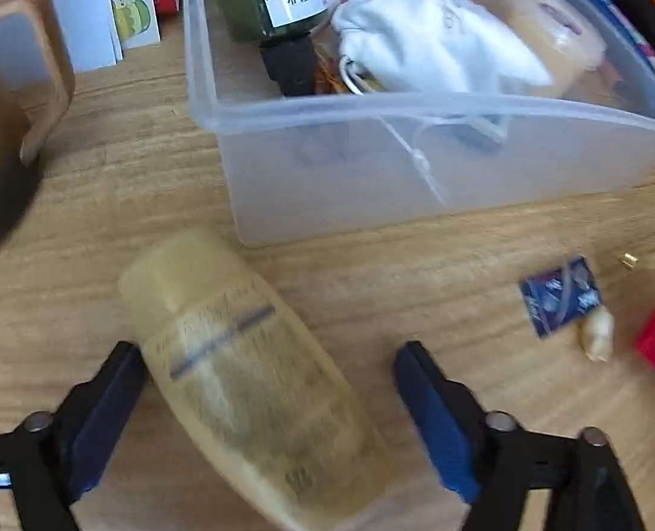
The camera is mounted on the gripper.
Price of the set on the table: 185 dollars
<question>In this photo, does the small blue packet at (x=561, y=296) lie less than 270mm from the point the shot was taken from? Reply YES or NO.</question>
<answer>YES</answer>
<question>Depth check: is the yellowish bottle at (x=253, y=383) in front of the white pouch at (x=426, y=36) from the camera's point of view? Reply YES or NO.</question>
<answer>YES</answer>
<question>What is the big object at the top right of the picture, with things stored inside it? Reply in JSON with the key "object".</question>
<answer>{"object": "clear plastic container"}</answer>
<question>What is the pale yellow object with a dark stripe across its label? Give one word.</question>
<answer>bottle</answer>
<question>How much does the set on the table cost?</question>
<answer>185 dollars</answer>
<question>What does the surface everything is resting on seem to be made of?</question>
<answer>Light brown wood</answer>
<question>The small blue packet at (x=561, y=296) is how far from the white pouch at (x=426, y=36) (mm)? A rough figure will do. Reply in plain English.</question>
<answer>About 128mm apart.</answer>
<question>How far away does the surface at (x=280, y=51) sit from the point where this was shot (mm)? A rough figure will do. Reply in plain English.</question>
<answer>It's 126mm away.</answer>
